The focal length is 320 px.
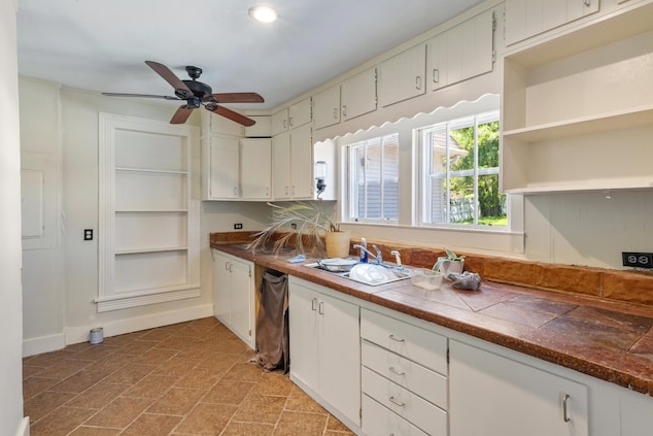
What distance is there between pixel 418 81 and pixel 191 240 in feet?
9.91

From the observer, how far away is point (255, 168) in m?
3.74

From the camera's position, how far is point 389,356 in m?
1.61

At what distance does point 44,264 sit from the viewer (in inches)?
117

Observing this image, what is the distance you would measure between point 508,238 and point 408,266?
694mm

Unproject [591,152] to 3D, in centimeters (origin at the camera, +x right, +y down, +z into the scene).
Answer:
(131, -33, 157)

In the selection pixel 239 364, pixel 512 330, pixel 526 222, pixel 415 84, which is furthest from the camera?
pixel 239 364

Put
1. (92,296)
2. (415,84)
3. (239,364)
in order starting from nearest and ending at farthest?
(415,84)
(239,364)
(92,296)

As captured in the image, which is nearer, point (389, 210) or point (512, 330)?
point (512, 330)

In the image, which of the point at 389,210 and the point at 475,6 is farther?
the point at 389,210

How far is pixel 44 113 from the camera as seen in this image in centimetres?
292

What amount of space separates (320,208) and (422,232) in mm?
1231

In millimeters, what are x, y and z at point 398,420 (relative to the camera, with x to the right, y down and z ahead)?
(354, 998, 1571)

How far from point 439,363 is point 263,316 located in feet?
5.57

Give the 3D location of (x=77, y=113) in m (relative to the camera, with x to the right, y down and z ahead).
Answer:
(-2.48, -1.04, 3.15)

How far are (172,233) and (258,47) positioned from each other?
95.5 inches

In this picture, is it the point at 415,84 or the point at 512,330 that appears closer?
the point at 512,330

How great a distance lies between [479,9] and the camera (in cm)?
180

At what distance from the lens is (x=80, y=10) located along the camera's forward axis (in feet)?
6.13

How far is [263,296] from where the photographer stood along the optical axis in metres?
2.72

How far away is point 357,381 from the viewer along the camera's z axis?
180 centimetres

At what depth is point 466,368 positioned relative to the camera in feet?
4.21

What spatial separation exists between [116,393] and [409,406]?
2133 mm
